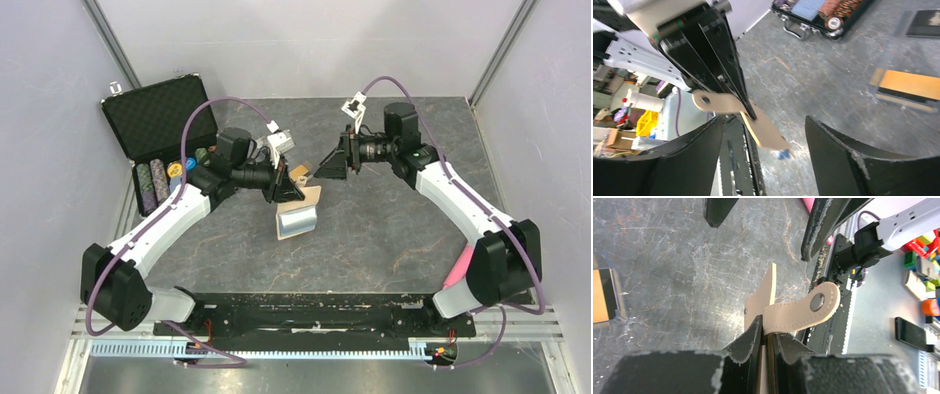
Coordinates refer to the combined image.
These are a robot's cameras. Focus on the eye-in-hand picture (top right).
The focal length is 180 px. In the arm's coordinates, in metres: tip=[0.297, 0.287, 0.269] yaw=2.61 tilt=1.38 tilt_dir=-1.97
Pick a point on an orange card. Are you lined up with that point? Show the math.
Orange card: at (910, 84)
Where the gripper would land if lowered vertically: (844, 154)
Gap right in the picture ≈ 0.131 m
Gap up in the picture ≈ 0.100 m
Picture right, in the arm's axes = (cos(yaw), sin(yaw)) = (cos(2.61), sin(2.61)) = (-0.862, 0.507)
Picture up, in the arm's axes = (-sin(yaw), cos(yaw)) = (-0.507, -0.862)
Move = gap right × picture right + gap up × picture up = 0.131 × (-0.862, 0.507) + 0.100 × (-0.507, -0.862) = (-0.164, -0.020) m
New position = tip + move = (0.297, 0.287) + (-0.164, -0.020) = (0.133, 0.267) m
Distance to move = √((-0.164)² + (-0.020)²) = 0.165 m
Lined up (within 0.02 m)? 0.165 ≥ 0.02, so no
